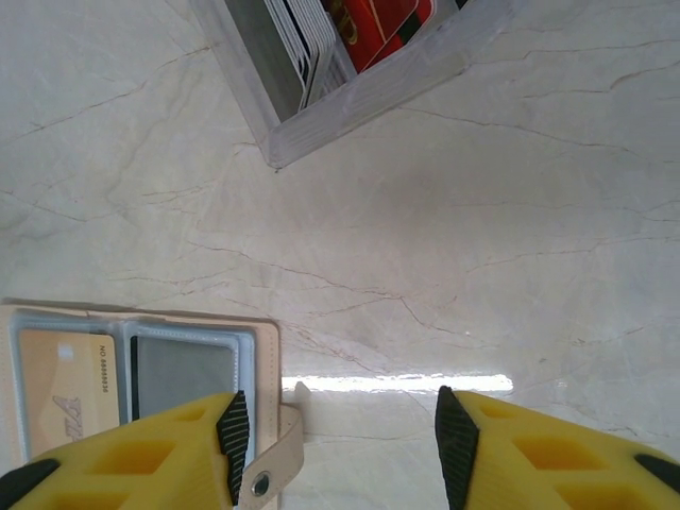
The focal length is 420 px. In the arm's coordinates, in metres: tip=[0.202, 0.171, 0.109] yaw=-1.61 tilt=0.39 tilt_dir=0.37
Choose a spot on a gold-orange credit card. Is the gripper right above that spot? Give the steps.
Gold-orange credit card: pixel (69, 381)
Going straight down, the gripper lands at: (376, 310)
Error right in the image ≈ -0.158 m
Error up in the image ≈ -0.039 m
Image right, in the arm's axes = (cos(yaw), sin(yaw)) = (cos(-1.61), sin(-1.61)) = (-0.039, -0.999)
Image up, in the arm's axes = (-sin(yaw), cos(yaw)) = (0.999, -0.039)
Move = error right × image right + error up × image up = -0.158 × (-0.039, -0.999) + (-0.039) × (0.999, -0.039) = (-0.033, 0.159) m
Goal = tip + move = (0.202, 0.171) + (-0.033, 0.159) = (0.169, 0.330) m
Distance to move = √((-0.033)² + 0.159²) = 0.162 m
Lined up (within 0.02 m)? 0.162 ≥ 0.02, so no
